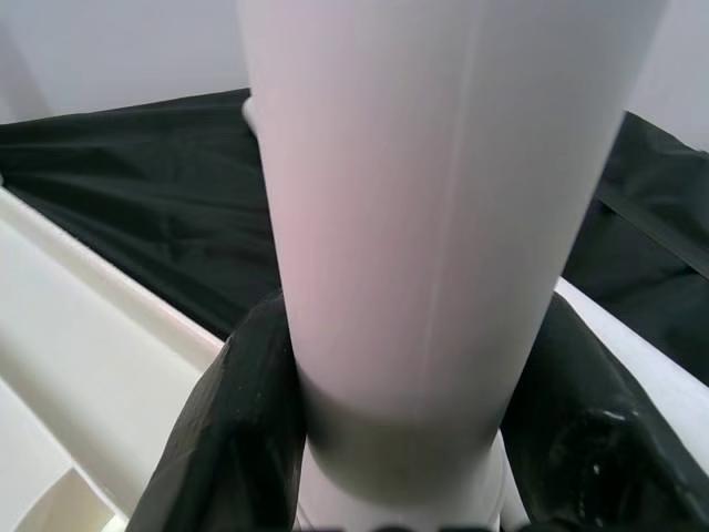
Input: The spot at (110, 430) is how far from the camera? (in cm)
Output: 15.2 centimetres.
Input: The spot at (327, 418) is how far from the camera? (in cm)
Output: 6.6 centimetres.
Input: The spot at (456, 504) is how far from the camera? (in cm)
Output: 7.7 centimetres.
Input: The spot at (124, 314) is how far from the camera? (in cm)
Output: 19.8 centimetres.
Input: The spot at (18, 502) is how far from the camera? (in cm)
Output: 13.3 centimetres.
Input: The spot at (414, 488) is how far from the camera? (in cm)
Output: 7.2 centimetres.
